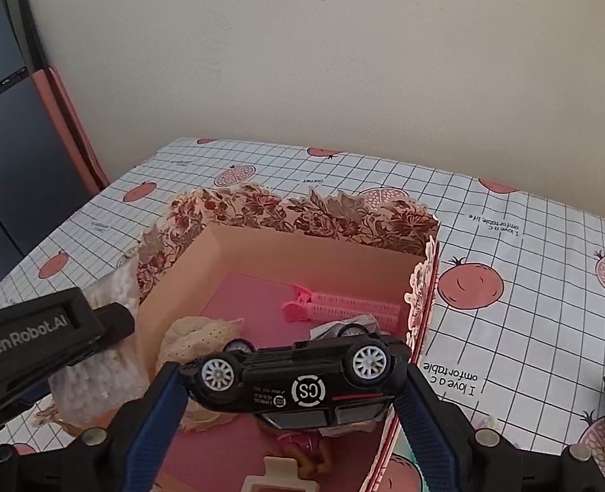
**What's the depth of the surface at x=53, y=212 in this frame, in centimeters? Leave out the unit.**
123.3

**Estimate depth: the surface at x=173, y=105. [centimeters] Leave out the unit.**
84.9

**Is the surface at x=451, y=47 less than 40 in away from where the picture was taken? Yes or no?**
Yes.

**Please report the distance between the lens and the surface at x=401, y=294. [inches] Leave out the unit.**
11.4

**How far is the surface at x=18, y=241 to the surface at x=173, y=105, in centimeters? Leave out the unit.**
92.2

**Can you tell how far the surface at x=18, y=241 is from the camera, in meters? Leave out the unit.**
1.093

